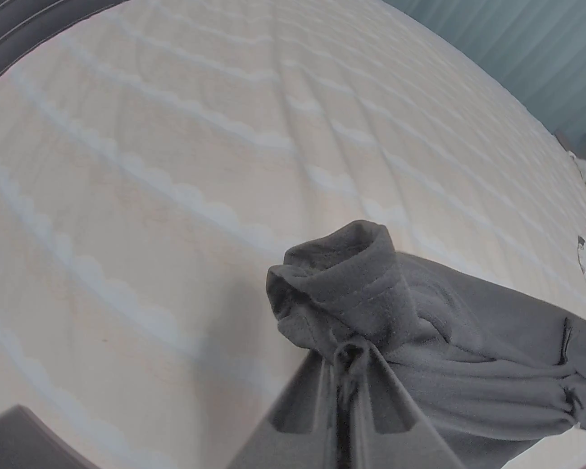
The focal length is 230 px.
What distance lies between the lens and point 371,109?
0.252 metres

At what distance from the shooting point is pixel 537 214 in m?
0.280

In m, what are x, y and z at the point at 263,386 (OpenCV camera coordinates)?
(-0.019, 0.085, 0.121)

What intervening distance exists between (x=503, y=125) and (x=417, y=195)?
1.662 ft

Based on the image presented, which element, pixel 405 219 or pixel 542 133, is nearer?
pixel 405 219

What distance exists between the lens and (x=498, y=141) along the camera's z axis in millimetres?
345

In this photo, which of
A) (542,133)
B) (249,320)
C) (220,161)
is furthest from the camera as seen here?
(542,133)

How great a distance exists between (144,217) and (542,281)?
0.459m

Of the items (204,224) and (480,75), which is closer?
(204,224)

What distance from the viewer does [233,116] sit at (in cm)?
18.9

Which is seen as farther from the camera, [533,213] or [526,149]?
[526,149]

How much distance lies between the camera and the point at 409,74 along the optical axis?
13.39 inches

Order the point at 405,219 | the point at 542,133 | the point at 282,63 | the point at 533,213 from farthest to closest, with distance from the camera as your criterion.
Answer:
the point at 542,133, the point at 533,213, the point at 282,63, the point at 405,219

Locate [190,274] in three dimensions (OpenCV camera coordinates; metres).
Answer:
(-0.061, 0.023, 0.137)

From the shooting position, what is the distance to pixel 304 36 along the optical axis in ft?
0.978

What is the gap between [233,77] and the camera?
21.0 cm

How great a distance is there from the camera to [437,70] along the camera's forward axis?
41.5 cm

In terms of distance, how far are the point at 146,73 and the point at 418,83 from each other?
41.5 centimetres

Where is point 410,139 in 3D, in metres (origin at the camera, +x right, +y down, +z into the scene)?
(0.139, -0.117, 0.248)

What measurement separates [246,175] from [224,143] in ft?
0.118

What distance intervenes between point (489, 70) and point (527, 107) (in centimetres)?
37.4

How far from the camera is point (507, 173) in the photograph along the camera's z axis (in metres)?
0.299

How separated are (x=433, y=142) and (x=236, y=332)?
30.9cm
